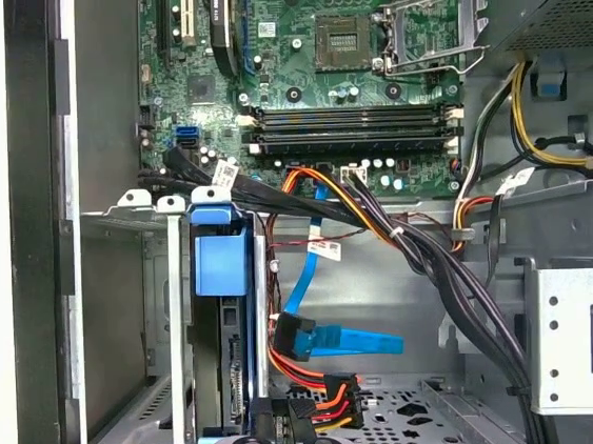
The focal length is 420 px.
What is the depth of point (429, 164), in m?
0.314
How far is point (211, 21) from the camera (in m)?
0.253
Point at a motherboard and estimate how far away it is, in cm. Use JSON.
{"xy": [271, 86], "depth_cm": 32.0}
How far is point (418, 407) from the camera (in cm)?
29.0
